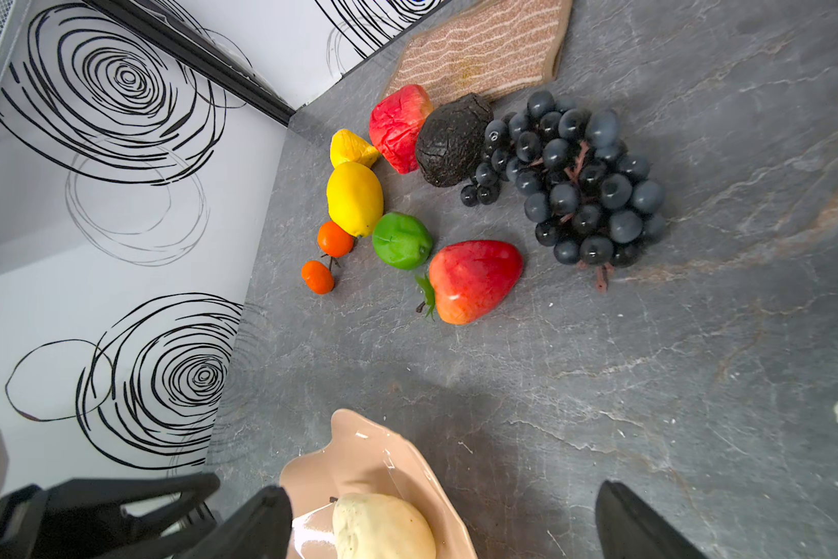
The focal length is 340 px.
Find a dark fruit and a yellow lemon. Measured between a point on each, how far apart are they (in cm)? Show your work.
Dark fruit: at (624, 220), depth ≈ 19.4 cm
Yellow lemon: at (355, 199), depth ≈ 37.2 cm
Difference in the image plane ≈ 20.7 cm
Depth difference = 37.2 - 19.4 = 17.8 cm
Total distance = √(difference in the image plane² + depth difference²) = √(20.7² + 17.8²) = 27.3 cm
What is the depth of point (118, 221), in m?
0.584
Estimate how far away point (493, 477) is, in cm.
24.9
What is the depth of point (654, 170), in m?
0.219
